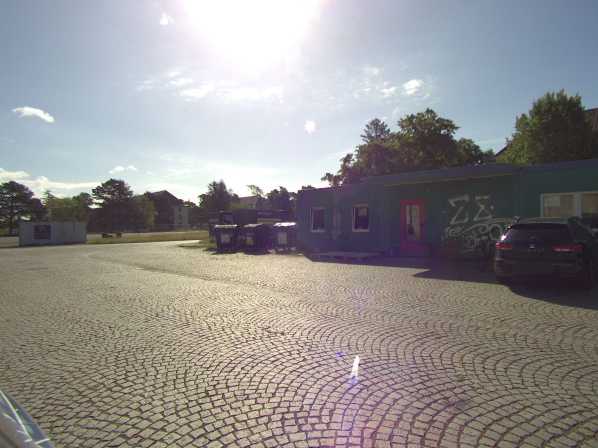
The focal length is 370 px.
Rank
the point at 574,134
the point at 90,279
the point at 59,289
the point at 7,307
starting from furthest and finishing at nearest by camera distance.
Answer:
the point at 574,134
the point at 90,279
the point at 59,289
the point at 7,307

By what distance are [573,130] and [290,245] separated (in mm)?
28499

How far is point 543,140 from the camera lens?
3258 cm

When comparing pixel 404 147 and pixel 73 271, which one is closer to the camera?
pixel 73 271

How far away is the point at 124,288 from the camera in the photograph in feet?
30.7

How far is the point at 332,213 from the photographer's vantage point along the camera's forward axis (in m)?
16.9

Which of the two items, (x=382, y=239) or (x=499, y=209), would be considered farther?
(x=382, y=239)

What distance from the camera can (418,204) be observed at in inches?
551

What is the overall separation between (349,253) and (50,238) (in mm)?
39735

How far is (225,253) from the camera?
19.9 meters

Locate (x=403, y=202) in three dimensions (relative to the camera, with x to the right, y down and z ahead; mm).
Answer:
(4067, -794, 14444)

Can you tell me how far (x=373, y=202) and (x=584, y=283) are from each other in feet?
29.1

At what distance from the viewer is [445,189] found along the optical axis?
13262mm

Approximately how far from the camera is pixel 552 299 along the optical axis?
6644 millimetres

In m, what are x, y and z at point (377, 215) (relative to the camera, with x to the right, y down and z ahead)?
(3.26, -0.35, 15.29)

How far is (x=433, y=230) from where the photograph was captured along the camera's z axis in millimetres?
13633

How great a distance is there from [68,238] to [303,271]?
41.6 meters

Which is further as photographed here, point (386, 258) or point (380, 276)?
point (386, 258)

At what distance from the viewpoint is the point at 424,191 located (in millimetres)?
13853

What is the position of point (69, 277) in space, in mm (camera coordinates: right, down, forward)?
(-7343, 1656, 12144)

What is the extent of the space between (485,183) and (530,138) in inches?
983

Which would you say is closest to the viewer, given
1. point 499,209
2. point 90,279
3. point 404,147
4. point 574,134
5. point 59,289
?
point 59,289

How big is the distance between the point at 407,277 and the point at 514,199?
4960 mm
